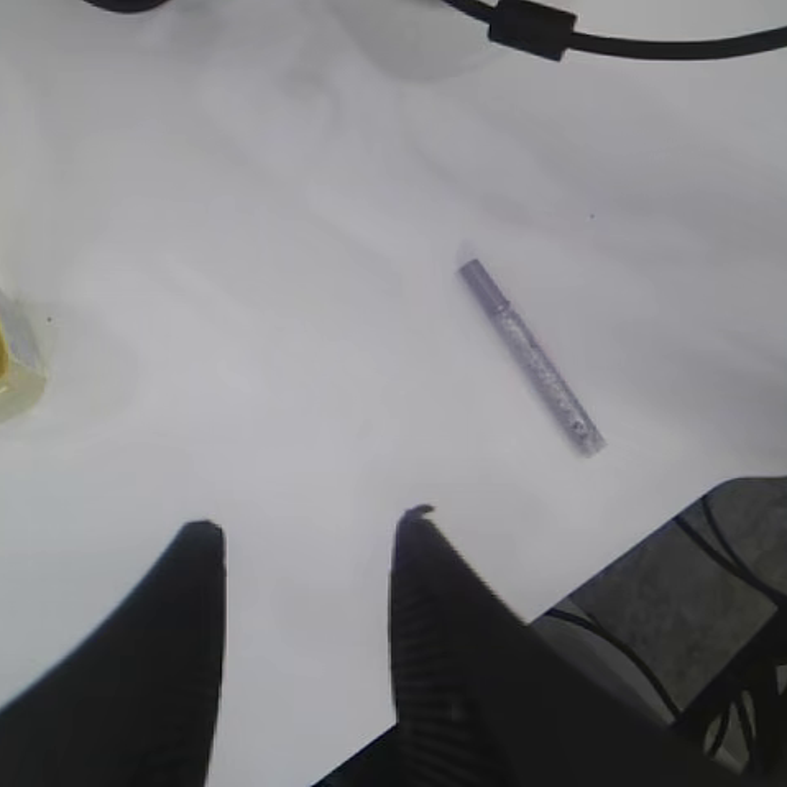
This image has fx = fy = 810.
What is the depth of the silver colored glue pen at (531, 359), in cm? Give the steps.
Physical span ≈ 13.0 cm
Edge pixels: (467, 263), (595, 454)
Span in the image = √((595 - 467)² + (454 - 263)²) = 230 px
Depth = focal length · physical span / span in the image = 810 · 13.0 / 230 = 45.8 cm
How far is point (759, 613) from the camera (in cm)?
128.2
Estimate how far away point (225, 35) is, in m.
0.453
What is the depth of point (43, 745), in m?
0.066
